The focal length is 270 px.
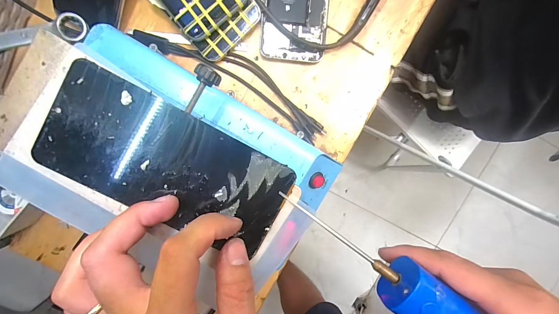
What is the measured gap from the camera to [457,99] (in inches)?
17.51

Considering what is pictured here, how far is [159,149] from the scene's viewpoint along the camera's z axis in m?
0.17

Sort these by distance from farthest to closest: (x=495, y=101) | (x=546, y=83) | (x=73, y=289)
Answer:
(x=495, y=101) → (x=546, y=83) → (x=73, y=289)

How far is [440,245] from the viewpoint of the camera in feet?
3.62

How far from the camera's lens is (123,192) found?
173 mm

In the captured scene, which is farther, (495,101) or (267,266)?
(495,101)

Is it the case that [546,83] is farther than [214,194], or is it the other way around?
[546,83]

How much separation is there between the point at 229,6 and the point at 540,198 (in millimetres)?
1478

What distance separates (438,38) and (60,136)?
49.8cm

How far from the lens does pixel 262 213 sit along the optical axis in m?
0.18

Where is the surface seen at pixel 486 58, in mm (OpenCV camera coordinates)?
(309, -148, 398)

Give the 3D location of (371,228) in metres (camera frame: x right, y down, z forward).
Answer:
(0.374, 0.293, 1.085)

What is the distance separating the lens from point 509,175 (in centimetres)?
105.8

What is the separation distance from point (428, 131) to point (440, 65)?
0.22 metres

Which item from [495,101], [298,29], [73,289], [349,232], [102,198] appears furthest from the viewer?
[349,232]

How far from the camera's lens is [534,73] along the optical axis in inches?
14.35

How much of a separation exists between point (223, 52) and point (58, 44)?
0.502ft

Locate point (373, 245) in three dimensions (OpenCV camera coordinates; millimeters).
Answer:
(386, 362, 1095)

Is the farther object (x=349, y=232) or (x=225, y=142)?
(x=349, y=232)

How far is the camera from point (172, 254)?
13.7 centimetres

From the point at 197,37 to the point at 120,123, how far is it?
0.15m

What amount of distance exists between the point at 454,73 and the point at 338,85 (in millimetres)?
243

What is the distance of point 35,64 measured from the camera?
0.525 feet
